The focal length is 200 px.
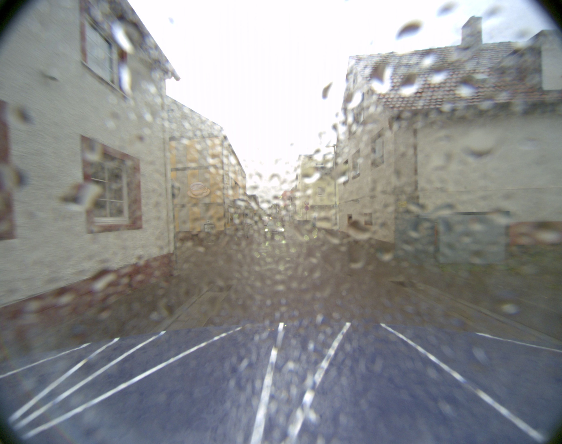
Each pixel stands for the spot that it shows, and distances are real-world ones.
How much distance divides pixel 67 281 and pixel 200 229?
601 inches

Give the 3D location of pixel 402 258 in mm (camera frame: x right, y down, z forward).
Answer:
(4017, 1151, 6601)

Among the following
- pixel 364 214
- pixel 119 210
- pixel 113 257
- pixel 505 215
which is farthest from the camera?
pixel 364 214

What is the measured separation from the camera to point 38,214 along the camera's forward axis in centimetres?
265

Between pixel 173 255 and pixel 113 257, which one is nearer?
pixel 113 257

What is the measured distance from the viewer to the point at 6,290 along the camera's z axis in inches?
91.2

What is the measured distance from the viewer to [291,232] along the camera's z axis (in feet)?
72.3

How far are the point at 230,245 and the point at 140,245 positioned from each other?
32.0 ft

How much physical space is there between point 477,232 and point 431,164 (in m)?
2.64

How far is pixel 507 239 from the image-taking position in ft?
22.0

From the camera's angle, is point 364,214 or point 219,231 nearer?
point 364,214

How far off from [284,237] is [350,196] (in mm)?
7409

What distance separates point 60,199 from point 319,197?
27.6 metres

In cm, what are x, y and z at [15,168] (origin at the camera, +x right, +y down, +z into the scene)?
(-328, -69, 242)

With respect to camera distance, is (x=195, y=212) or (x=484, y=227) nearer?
(x=484, y=227)

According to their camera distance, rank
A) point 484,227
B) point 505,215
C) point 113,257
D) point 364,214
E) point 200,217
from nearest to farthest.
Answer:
point 113,257, point 484,227, point 505,215, point 364,214, point 200,217

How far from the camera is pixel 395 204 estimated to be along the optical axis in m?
6.88

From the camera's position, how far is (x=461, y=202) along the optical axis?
676 centimetres

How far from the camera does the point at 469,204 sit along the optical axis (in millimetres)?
6731

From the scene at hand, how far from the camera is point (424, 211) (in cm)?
684

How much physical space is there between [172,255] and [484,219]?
9.04 meters

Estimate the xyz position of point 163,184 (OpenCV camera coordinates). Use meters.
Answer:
(-3.31, -1.10, 5.51)

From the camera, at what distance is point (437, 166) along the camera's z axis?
6.80 meters
